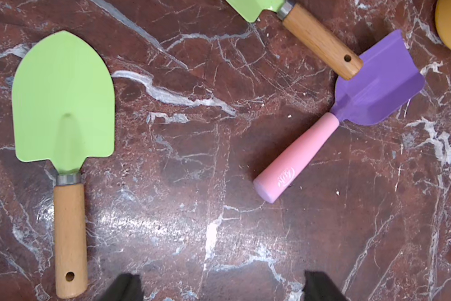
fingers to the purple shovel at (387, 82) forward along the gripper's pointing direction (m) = 0.23
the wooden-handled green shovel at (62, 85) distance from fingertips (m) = 0.21
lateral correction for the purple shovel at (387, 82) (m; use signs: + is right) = 0.17
